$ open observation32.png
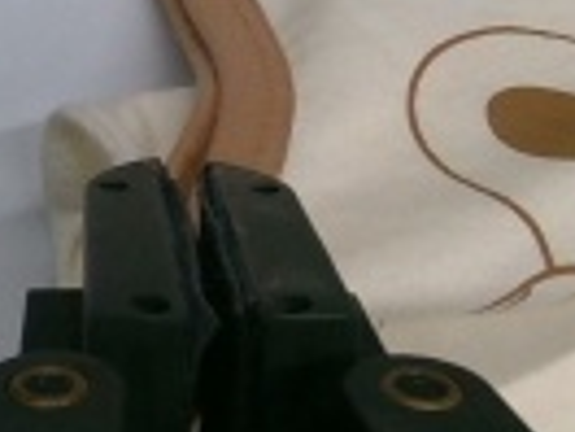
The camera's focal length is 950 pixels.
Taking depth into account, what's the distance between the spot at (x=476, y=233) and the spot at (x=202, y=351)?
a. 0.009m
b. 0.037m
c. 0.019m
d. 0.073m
d
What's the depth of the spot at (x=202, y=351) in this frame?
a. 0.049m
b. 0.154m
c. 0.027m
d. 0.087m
d
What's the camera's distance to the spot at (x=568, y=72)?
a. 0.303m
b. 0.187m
b
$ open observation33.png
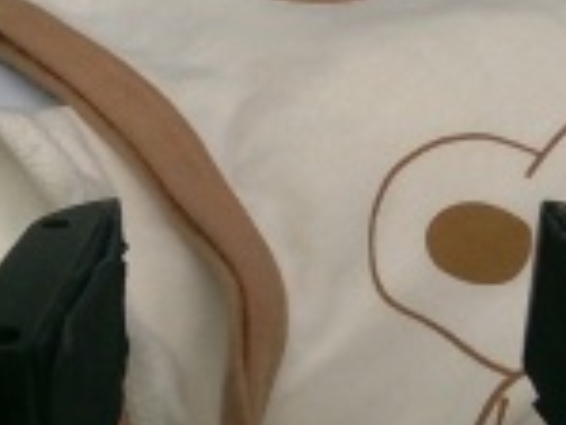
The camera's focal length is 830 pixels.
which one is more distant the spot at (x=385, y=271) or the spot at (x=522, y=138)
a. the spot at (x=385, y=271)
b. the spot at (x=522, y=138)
b
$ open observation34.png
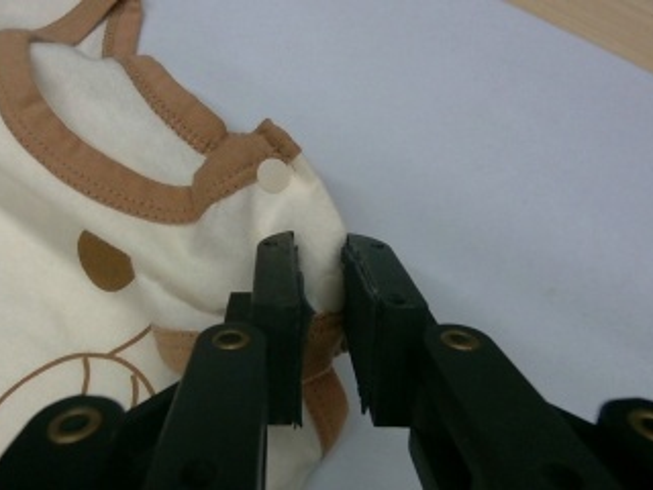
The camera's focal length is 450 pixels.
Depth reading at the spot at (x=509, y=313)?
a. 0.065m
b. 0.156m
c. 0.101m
b
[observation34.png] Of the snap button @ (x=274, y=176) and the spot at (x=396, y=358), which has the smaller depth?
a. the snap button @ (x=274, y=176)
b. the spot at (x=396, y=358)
b
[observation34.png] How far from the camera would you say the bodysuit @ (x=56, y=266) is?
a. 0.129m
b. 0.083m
a
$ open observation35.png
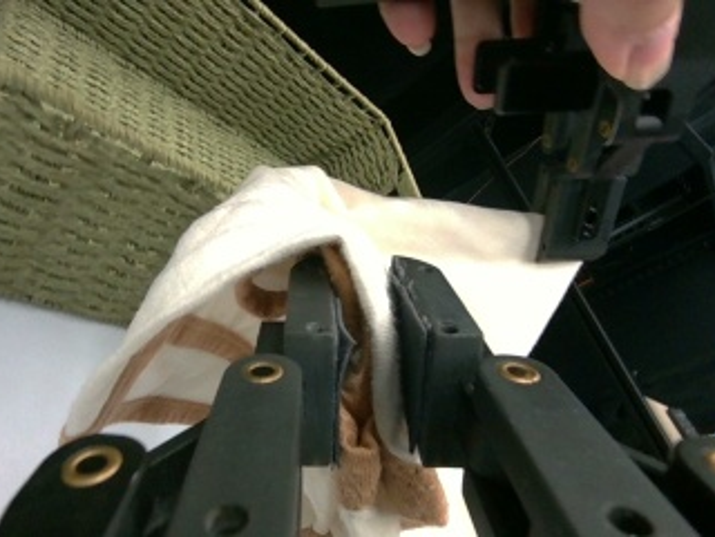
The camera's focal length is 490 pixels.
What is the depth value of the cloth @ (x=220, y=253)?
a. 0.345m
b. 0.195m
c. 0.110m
c
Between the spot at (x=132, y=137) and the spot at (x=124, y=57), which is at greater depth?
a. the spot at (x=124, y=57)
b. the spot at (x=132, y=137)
a
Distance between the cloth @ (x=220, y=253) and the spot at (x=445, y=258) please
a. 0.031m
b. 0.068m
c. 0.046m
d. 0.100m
d
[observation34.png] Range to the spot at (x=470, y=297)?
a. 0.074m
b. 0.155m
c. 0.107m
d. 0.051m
b
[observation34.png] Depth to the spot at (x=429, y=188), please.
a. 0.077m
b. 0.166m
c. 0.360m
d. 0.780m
b
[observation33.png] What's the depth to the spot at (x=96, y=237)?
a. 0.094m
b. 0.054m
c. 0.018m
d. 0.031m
a
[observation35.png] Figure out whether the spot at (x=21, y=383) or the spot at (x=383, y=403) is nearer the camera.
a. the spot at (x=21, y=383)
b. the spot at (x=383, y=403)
b
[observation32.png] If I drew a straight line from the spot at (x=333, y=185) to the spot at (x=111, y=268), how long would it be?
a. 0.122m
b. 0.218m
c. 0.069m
c
